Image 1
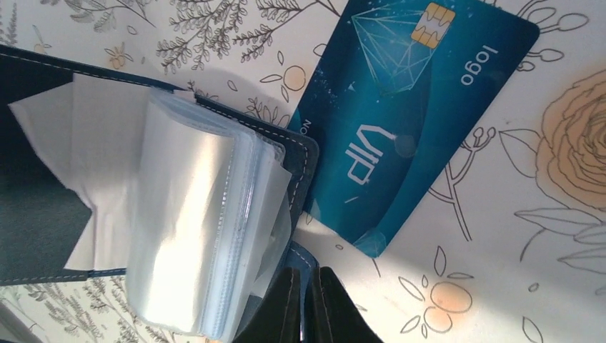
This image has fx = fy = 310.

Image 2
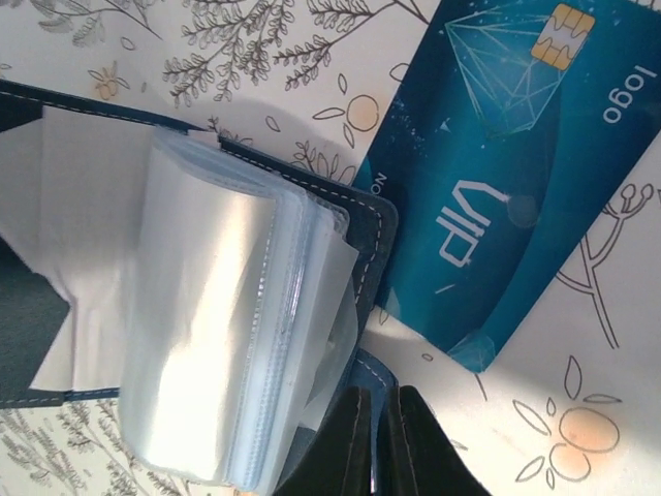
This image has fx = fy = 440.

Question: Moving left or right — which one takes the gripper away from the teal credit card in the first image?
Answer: left

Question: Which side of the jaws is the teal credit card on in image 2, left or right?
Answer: right

